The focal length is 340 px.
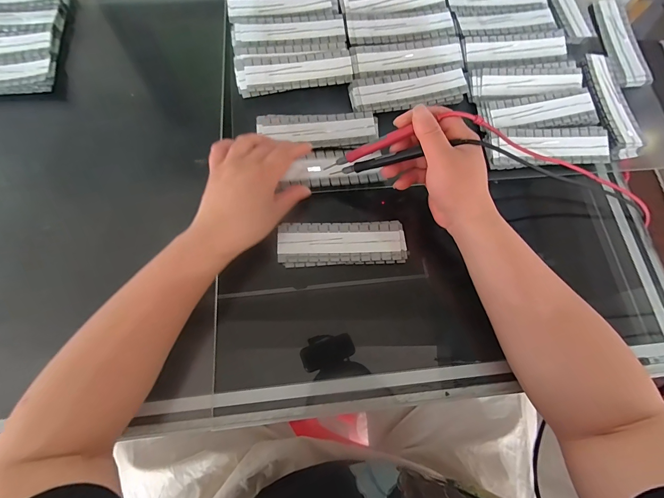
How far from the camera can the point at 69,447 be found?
21.4 cm

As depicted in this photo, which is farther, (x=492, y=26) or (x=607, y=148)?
(x=492, y=26)

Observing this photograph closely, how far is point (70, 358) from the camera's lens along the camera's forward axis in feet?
0.749

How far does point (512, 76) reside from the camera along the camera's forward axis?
1.319 ft

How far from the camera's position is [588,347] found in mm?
262

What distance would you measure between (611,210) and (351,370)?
0.494 metres

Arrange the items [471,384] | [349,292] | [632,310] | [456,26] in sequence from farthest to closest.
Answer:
1. [349,292]
2. [456,26]
3. [632,310]
4. [471,384]

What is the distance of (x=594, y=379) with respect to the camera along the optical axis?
10.26 inches

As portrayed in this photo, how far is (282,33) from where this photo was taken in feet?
1.344

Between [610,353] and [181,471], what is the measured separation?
47.7cm

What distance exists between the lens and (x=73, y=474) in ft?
0.668

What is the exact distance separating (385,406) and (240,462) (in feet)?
0.805

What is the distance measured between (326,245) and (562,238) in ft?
1.254

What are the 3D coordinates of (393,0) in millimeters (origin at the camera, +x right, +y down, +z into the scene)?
(79, -320, 432)

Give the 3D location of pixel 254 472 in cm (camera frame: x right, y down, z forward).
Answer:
(-9.7, 27.7, 41.8)

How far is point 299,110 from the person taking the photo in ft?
1.306

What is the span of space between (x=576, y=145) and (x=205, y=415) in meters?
0.478

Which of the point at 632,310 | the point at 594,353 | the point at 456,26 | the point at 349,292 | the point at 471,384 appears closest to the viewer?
the point at 594,353

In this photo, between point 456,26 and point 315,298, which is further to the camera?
point 315,298

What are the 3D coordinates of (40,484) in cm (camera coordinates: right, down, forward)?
(-16.6, 13.4, 18.9)

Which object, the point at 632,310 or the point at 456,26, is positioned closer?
the point at 632,310

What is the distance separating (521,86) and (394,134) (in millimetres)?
208

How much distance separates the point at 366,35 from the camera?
0.415 metres
